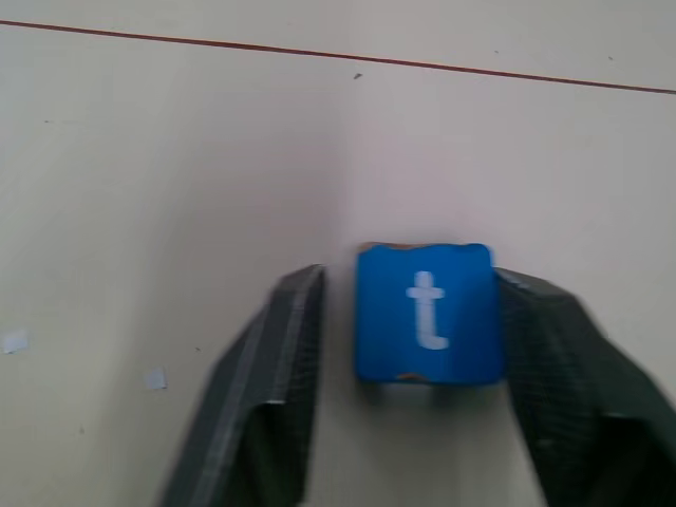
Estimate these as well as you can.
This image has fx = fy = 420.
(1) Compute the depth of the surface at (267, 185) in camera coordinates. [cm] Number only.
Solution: 12.1
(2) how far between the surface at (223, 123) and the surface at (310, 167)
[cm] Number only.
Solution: 3.2
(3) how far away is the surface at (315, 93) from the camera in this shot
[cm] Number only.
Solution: 13.5
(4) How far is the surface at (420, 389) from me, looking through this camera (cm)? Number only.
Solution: 9.9
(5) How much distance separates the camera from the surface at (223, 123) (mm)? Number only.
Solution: 130
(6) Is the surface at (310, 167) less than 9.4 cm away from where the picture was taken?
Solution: no
